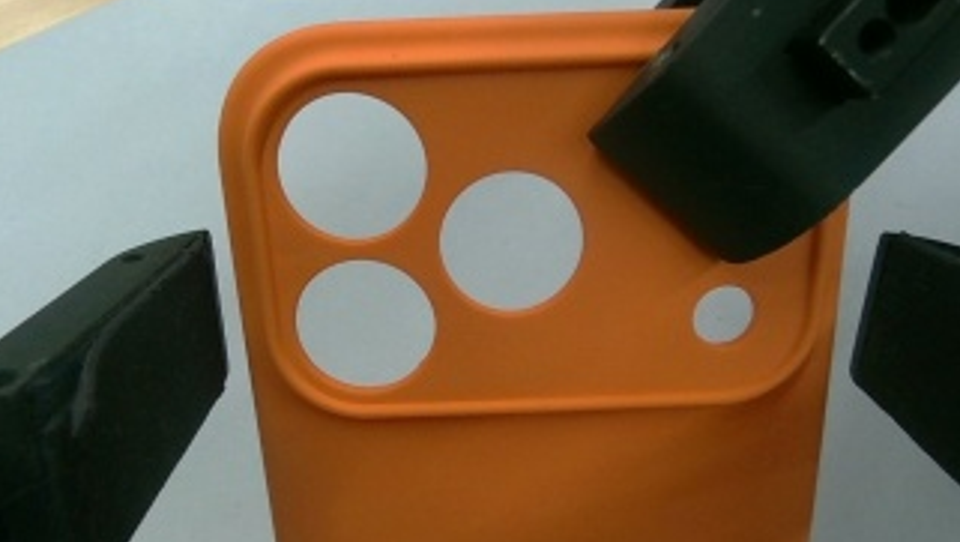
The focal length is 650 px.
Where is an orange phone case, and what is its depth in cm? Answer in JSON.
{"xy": [578, 465], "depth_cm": 7.5}
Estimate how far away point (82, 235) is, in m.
0.232
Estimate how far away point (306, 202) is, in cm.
24.7
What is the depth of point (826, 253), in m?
0.061
